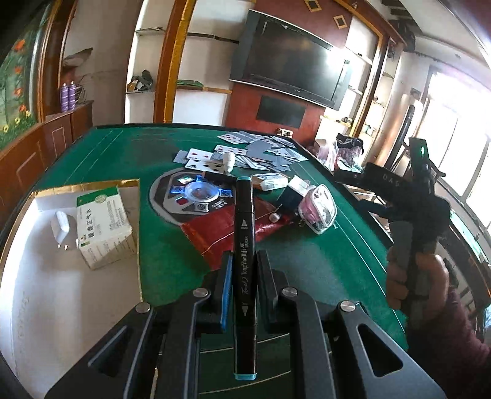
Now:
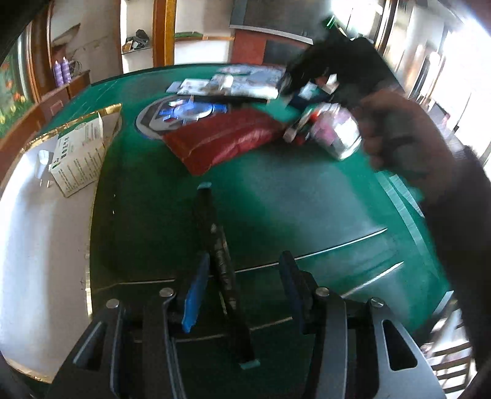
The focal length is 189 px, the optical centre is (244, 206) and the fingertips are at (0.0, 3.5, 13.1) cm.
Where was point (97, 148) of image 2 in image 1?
[125, 235]
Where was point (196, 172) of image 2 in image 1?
[215, 266]
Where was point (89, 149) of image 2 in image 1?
[118, 235]
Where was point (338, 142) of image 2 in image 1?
[320, 220]
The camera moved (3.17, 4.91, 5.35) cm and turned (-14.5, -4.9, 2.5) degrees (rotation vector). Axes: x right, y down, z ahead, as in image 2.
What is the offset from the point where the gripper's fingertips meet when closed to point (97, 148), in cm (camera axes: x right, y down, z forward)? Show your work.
In image 1: (125, 235)
Lens distortion: too large to triangulate
Depth by eye ≈ 14.2 cm
Right of the camera ≈ -15.1 cm
Down from the camera ≈ -6.0 cm
From the fingertips = (right, down, depth) − fingertips = (-15.1, -6.0, 14.2) − (0.0, 3.5, 13.1) = (-15.1, -9.5, 1.1) cm
Between the fingers? no
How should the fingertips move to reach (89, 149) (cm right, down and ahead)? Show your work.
In image 1: (118, 235)
Lens distortion: too large to triangulate
Depth by eye ≈ 13.7 cm
Right of the camera ≈ -15.8 cm
Down from the camera ≈ -5.8 cm
From the fingertips = (right, down, depth) − fingertips = (-15.8, -5.8, 13.7) − (0.0, 3.5, 13.1) = (-15.8, -9.3, 0.6) cm
Between the fingers? no
